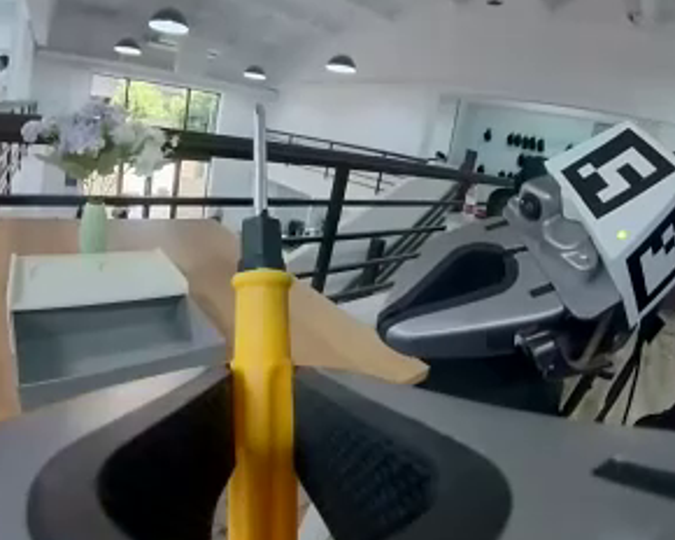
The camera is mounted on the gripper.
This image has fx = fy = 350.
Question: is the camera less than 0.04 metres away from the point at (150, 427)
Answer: No.

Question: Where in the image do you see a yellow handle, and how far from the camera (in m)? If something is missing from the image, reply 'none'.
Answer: (259, 403), 0.11 metres

